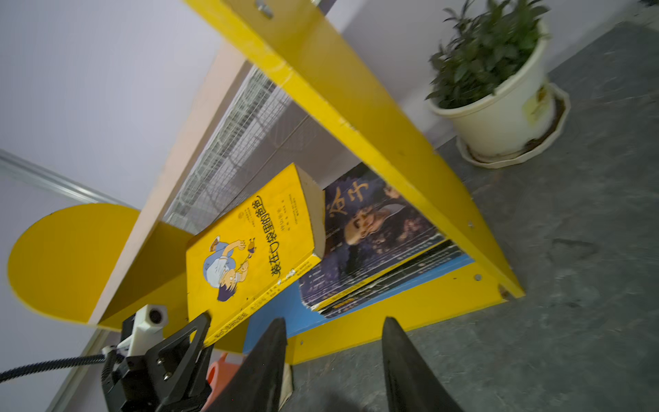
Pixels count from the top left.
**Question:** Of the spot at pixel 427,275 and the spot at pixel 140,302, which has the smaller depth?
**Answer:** The spot at pixel 427,275.

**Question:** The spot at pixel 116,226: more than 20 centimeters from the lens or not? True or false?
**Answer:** True.

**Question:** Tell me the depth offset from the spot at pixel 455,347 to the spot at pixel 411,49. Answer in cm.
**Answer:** ~11.3 centimeters.

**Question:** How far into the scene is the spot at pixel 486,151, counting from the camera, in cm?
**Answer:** ~41.7 centimeters.

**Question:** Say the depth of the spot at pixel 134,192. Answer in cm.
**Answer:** ~70.5 centimeters.

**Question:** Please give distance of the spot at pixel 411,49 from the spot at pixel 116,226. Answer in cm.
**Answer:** ~65.0 centimeters.

